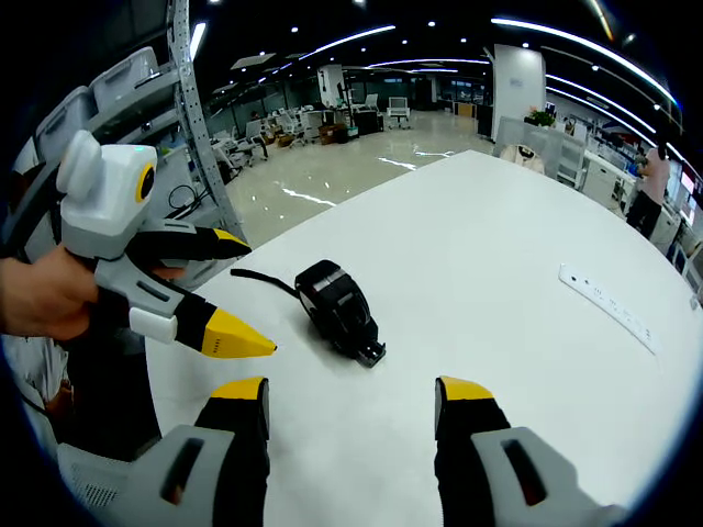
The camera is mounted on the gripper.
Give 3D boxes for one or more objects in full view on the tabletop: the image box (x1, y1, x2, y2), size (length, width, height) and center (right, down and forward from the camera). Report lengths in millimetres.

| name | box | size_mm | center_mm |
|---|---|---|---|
| black tape measure | [231, 260, 386, 368] | [149, 52, 83] | [-36, 47, 237] |

